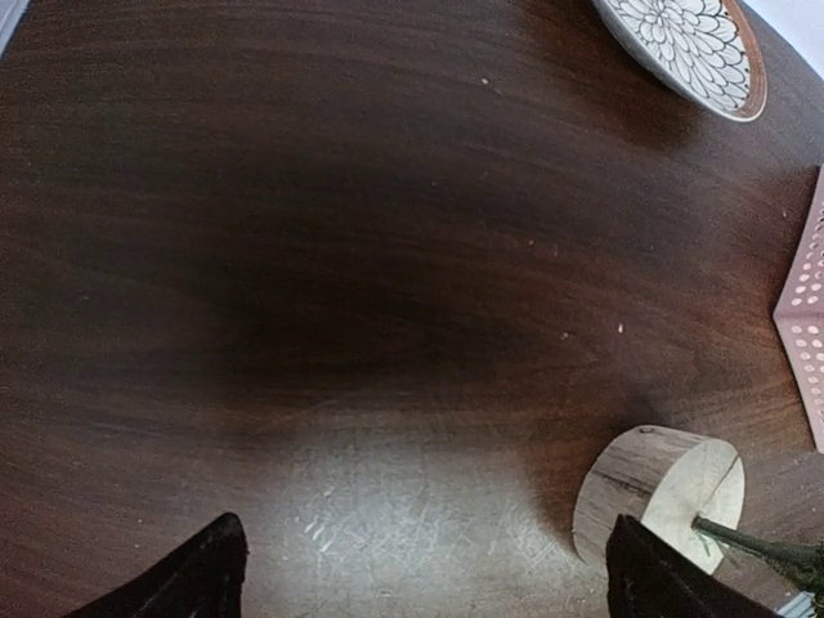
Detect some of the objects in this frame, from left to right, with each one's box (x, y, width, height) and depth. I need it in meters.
1. round wooden block: [573, 426, 172, 148], 0.170 m
2. white patterned bowl: [594, 0, 173, 122], 0.259 m

